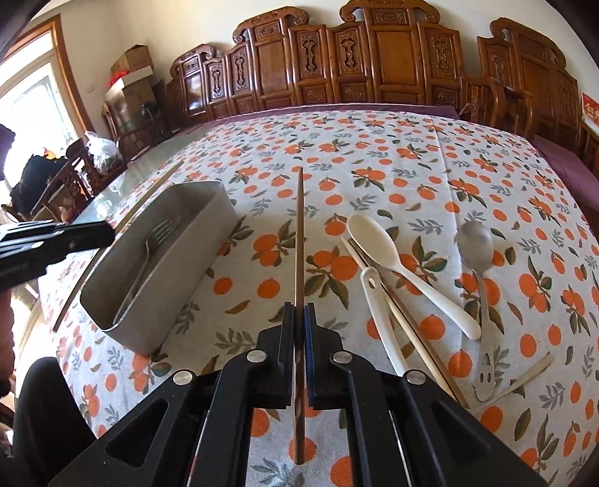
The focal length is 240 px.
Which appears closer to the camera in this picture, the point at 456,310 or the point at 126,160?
the point at 456,310

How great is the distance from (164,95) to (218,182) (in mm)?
2087

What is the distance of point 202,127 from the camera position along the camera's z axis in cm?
137.8

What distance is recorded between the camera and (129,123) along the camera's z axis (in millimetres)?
1383

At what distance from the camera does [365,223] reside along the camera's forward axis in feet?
0.70

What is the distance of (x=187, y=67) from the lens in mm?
1292

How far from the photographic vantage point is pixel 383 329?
0.15m

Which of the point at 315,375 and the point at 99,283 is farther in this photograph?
the point at 99,283

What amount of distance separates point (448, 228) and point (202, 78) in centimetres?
185.9

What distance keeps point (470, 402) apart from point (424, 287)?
0.332 ft

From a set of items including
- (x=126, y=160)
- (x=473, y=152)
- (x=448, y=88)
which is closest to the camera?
(x=473, y=152)

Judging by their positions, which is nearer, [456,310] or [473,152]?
[456,310]

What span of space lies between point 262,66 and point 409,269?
148.8 centimetres

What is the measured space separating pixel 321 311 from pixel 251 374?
4.63 inches

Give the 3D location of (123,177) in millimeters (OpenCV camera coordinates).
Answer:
(-651, -251, 673)

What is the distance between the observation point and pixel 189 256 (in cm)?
21.1

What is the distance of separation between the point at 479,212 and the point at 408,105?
3.301 feet

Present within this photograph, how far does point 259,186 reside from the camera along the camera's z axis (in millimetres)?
340

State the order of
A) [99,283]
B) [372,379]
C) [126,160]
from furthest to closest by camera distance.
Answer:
1. [126,160]
2. [99,283]
3. [372,379]

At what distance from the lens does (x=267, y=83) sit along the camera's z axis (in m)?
1.19

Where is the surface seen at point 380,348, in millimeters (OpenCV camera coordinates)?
(58, 74, 149)

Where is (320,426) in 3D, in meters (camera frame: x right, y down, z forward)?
(0.014, 0.117, 0.118)

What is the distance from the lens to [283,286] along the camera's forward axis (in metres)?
0.20
